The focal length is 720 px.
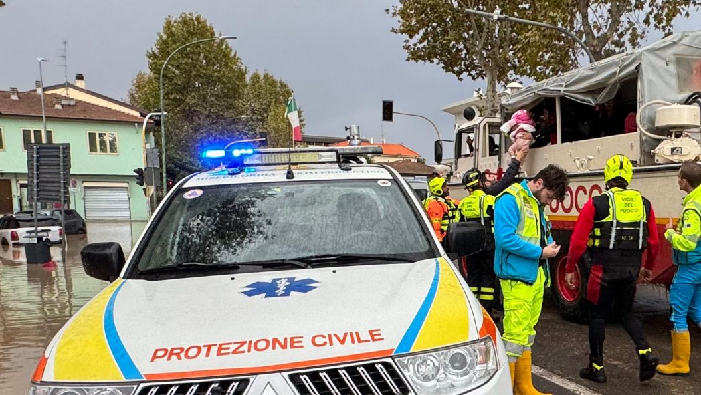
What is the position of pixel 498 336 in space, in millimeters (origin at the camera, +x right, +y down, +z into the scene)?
(618, 575, 2886)

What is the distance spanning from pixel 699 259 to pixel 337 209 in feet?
9.90

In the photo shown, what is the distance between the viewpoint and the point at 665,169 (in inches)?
253

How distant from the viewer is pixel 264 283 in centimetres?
327

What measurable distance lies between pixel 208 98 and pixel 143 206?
25.5 ft

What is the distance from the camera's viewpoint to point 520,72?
73.3 ft

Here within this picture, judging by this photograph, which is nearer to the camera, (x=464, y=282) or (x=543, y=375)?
(x=464, y=282)

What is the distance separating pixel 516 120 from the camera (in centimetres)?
755

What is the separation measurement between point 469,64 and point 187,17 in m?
27.6

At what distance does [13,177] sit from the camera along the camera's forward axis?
48.3m

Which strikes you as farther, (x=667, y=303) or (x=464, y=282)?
(x=667, y=303)

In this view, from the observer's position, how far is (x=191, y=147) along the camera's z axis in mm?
43813

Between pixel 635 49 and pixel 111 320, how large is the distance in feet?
21.1

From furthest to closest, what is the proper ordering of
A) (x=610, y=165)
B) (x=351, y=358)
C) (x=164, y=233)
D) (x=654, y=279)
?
(x=654, y=279) → (x=610, y=165) → (x=164, y=233) → (x=351, y=358)

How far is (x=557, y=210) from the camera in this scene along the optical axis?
27.5 feet

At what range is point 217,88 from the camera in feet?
148

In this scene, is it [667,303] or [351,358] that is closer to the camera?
[351,358]

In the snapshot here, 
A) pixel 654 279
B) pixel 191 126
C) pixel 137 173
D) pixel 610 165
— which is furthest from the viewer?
pixel 191 126

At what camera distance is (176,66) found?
45316 millimetres

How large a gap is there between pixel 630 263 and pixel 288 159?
8.56ft

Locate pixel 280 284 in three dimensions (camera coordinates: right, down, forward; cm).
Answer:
(-28, 39, 323)

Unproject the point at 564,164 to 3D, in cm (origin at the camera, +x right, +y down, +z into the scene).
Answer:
(267, -42, 866)

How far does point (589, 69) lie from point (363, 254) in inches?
243
